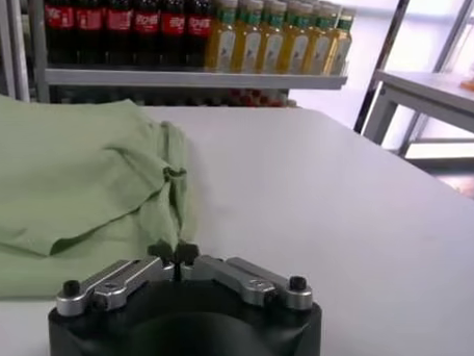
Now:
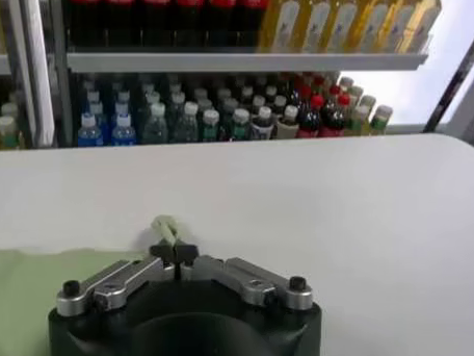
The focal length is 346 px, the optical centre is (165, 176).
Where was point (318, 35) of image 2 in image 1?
[254, 59]
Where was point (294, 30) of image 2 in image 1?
[233, 54]
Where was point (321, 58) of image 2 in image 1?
[258, 78]
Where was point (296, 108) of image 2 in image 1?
hidden
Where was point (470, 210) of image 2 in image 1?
[299, 141]
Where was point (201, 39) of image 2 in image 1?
[156, 60]
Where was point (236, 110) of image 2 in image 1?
hidden
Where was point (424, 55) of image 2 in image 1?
[344, 77]
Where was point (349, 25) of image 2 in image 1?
[278, 51]
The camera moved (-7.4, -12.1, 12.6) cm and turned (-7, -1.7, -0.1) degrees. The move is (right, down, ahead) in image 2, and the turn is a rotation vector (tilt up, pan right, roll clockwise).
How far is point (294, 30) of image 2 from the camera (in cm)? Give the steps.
Same point in image 1: (233, 54)
Lens distortion: small
Corrected for the turn = (233, 54) rotated by (7, 1.7, 0.1) degrees = (248, 3)
Disparity in x = 248 - 294 = -46 px
Pixels from centre = 248 - 165 = 83 px
Depth = (focal length · move right - pixels from centre · move ahead) / disparity = (346 · (-7.4) - 83 · 12.6) / (-46) = (-2560.4 - 1045.8) / (-46) = -3606.2 / (-46) = 78.4 cm
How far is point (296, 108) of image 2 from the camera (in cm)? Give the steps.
Same point in image 1: hidden, so can't triangulate
Estimated depth ≈ 89.0 cm
